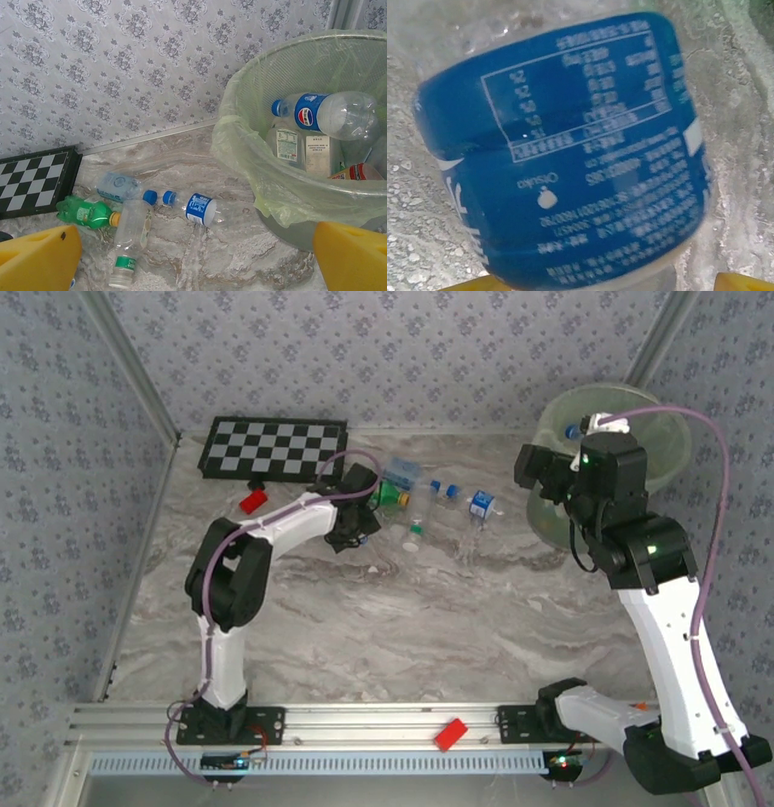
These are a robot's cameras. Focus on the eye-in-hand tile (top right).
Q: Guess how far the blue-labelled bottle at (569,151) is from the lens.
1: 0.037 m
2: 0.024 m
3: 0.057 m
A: 3: 0.057 m
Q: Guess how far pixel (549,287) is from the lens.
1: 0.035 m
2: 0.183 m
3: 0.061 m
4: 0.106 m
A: 3: 0.061 m
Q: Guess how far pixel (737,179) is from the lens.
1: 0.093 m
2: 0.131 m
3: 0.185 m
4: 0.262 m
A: 2: 0.131 m
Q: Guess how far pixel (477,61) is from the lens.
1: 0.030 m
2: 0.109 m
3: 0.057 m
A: 3: 0.057 m
